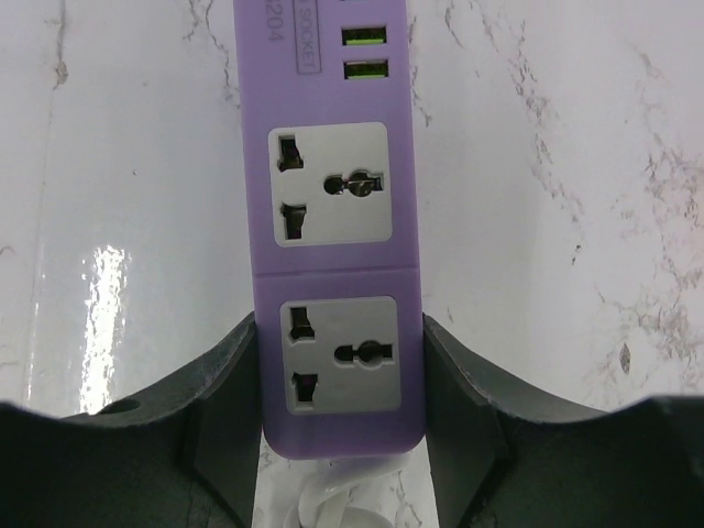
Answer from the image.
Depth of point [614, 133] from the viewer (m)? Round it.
around 0.18 m

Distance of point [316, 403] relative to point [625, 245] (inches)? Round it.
around 6 in

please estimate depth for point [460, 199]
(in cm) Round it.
around 17 cm

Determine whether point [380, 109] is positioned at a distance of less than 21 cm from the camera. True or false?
true

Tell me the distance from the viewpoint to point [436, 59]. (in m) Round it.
around 0.16 m

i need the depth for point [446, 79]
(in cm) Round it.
around 17 cm

